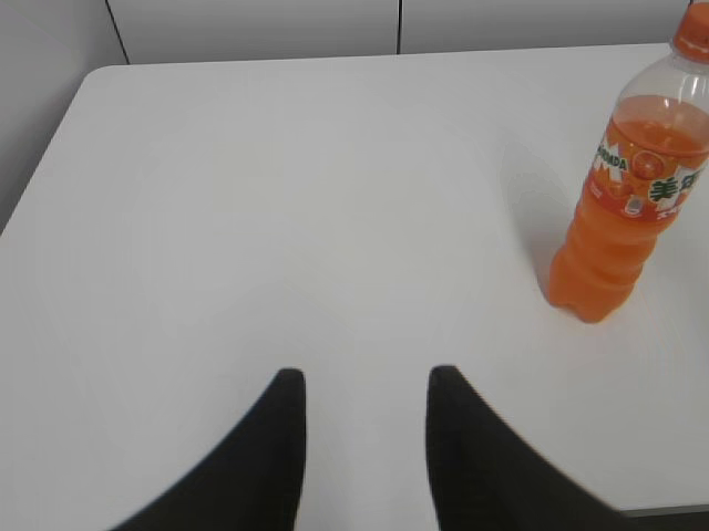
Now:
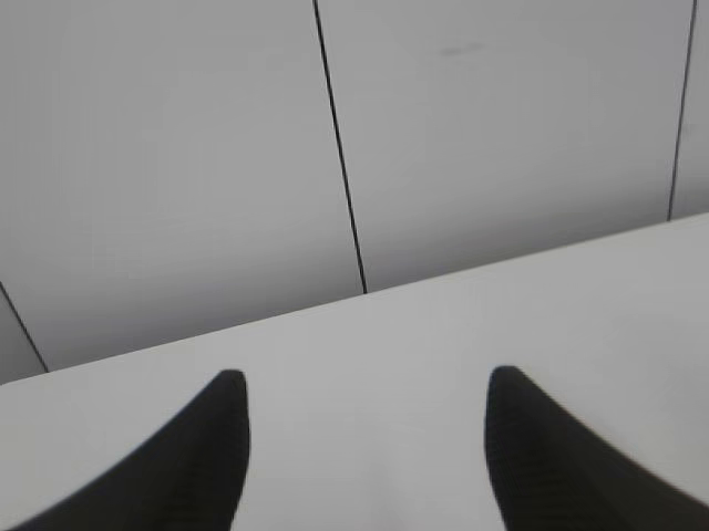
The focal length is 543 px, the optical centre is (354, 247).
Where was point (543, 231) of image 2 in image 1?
[573, 39]
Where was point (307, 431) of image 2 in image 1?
[348, 139]
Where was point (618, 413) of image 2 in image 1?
[570, 164]
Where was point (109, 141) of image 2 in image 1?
out of view
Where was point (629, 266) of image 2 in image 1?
[628, 74]
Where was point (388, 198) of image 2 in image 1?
out of view
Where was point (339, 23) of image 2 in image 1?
out of view
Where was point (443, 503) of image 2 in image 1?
[433, 191]
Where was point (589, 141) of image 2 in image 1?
out of view
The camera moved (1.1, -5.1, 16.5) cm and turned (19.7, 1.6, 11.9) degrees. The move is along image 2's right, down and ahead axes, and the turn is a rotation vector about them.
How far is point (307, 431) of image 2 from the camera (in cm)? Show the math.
Match in image 1: (348, 139)
Lens distortion: small
Corrected for the turn = (348, 139) rotated by (-19.7, -1.6, -11.9) degrees = (330, 331)
Parallax in y = 331 - 431 = -100 px
Pixels from centre = 331 - 247 = 84 px
Depth = (focal length * move down - pixels from centre * move ahead) / parallax = (543 * (-5.1) - 84 * 16.5) / (-100) = (-2769.3 - 1386) / (-100) = -4155.3 / (-100) = 41.6 cm
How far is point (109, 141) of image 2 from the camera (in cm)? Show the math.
Match in image 1: out of view, so can't triangulate
Depth: about 58.1 cm
